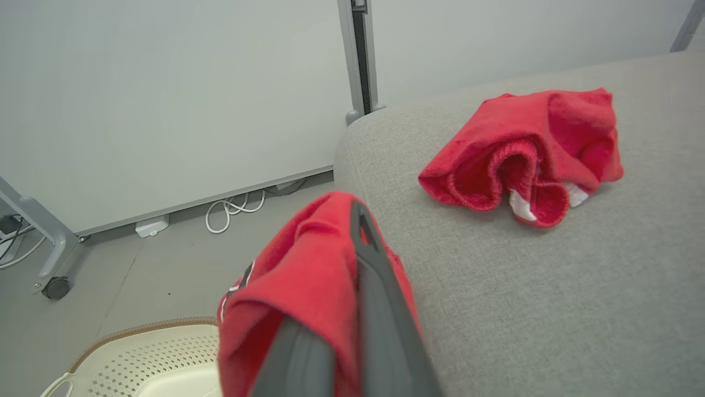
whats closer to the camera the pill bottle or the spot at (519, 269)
No pill bottle in view, so I can't say.
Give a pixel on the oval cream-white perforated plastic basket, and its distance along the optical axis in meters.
(159, 347), 0.473 m
